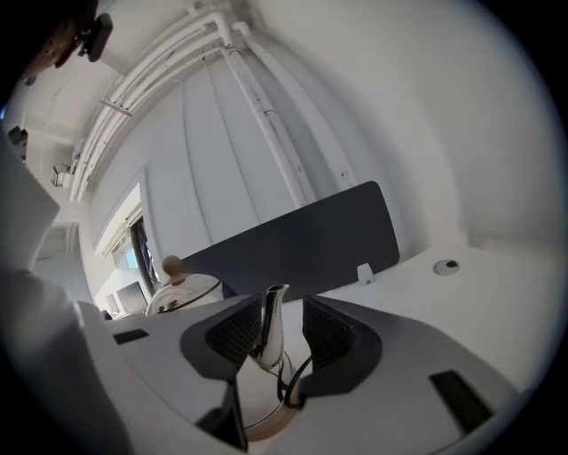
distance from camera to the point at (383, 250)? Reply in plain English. From the viewpoint of this photo, the point at (383, 250) is 0.290 metres away.
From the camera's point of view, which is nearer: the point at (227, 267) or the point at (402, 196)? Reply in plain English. Looking at the point at (227, 267) and the point at (402, 196), what sits nearer the lens is the point at (227, 267).
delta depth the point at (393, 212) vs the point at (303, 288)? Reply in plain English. Depth-wise, the point at (393, 212) exceeds the point at (303, 288) by 0.217 metres.
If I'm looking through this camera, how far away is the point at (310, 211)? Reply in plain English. The point at (310, 211) has a depth from the camera of 0.312 metres.
